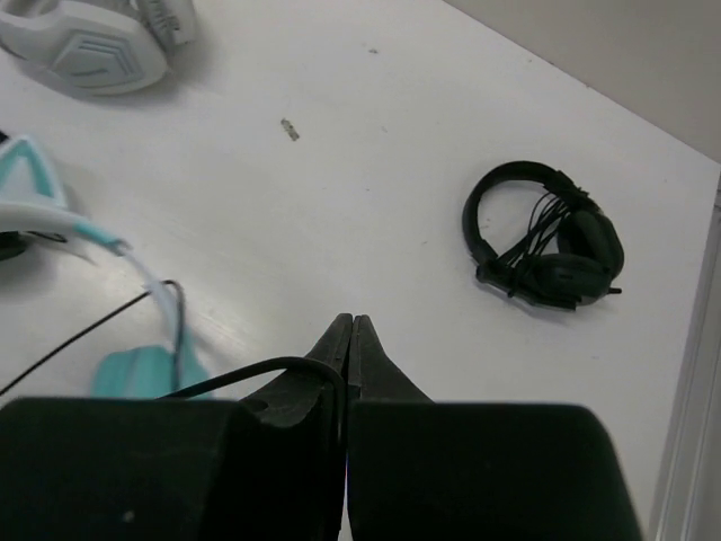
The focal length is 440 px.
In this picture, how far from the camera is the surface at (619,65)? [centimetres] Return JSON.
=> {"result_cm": 59.6}
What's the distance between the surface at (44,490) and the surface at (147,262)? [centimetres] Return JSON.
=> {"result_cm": 45.7}
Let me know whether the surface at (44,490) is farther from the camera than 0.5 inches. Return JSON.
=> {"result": true}
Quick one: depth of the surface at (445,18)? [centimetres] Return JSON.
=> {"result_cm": 61.9}
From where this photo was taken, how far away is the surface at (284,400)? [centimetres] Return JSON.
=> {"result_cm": 7.7}
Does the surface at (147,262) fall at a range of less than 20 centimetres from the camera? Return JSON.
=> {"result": false}
